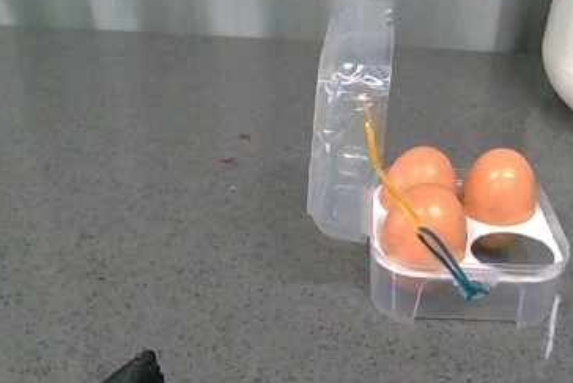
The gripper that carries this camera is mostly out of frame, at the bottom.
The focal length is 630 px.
### the egg at pixel [501, 189] less than 10 centimetres from the end effector fingertips
True or false?
false

